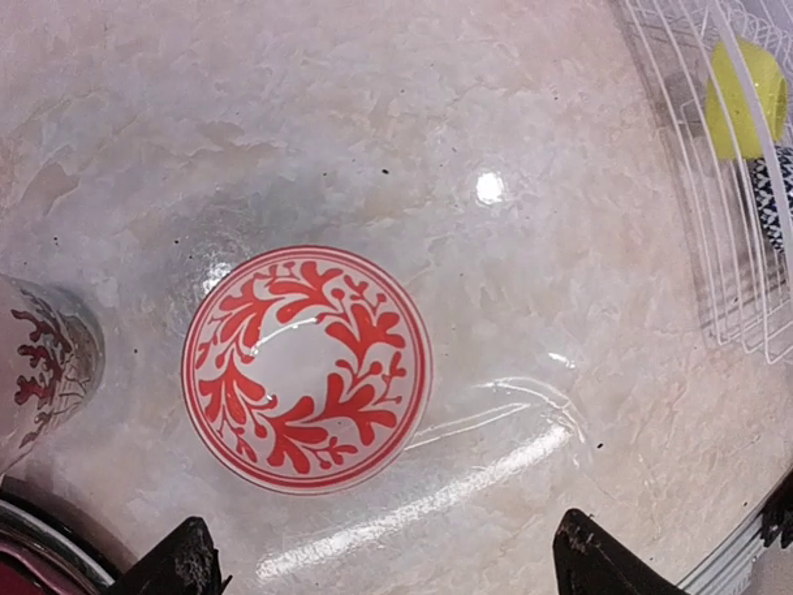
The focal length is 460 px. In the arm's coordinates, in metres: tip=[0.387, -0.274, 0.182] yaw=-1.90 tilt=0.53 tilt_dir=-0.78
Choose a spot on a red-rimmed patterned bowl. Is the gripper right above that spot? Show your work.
Red-rimmed patterned bowl: pixel (307, 352)
Going straight down, the gripper lands at: (311, 415)
Gap right in the picture ≈ -0.001 m
Gap up in the picture ≈ 0.034 m
Picture right, in the arm's axes = (cos(yaw), sin(yaw)) = (cos(-1.90), sin(-1.90)) = (-0.323, -0.946)
Picture up, in the arm's axes = (-sin(yaw), cos(yaw)) = (0.946, -0.323)
Move = gap right × picture right + gap up × picture up = -0.001 × (-0.323, -0.946) + 0.034 × (0.946, -0.323) = (0.032, -0.010) m
Target = tip + move = (0.387, -0.274) + (0.032, -0.010) = (0.419, -0.284) m
Distance to move = √(0.032² + (-0.010)²) = 0.034 m
Lined up (within 0.02 m)? 0.034 ≥ 0.02, so no
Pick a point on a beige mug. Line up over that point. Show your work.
Beige mug: pixel (30, 341)
Going straight down, the gripper lands at: (311, 415)
Gap right in the picture ≈ -0.114 m
Gap up in the picture ≈ 0.043 m
Picture right, in the arm's axes = (cos(yaw), sin(yaw)) = (cos(-1.90), sin(-1.90)) = (-0.323, -0.946)
Picture up, in the arm's axes = (-sin(yaw), cos(yaw)) = (0.946, -0.323)
Move = gap right × picture right + gap up × picture up = -0.114 × (-0.323, -0.946) + 0.043 × (0.946, -0.323) = (0.077, 0.094) m
Target = tip + move = (0.387, -0.274) + (0.077, 0.094) = (0.464, -0.180) m
Distance to move = √(0.077² + 0.094²) = 0.122 m
Lined up before moving (within 0.02 m)? 0.122 ≥ 0.02, so no
